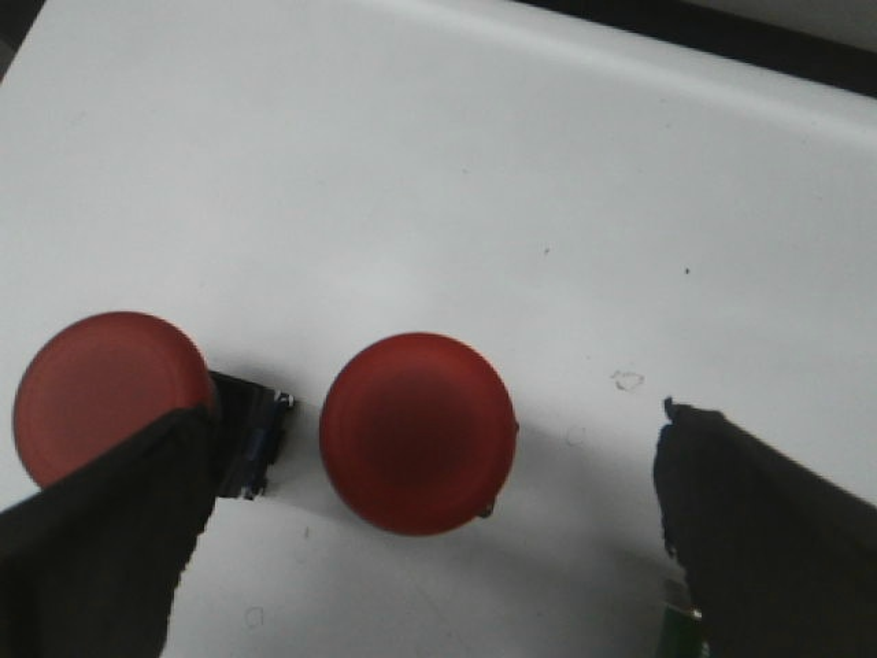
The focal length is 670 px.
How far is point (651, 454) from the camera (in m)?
0.198
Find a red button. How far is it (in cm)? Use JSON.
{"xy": [418, 432], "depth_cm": 12.9}
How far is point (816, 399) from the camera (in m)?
0.201
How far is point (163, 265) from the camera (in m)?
0.217
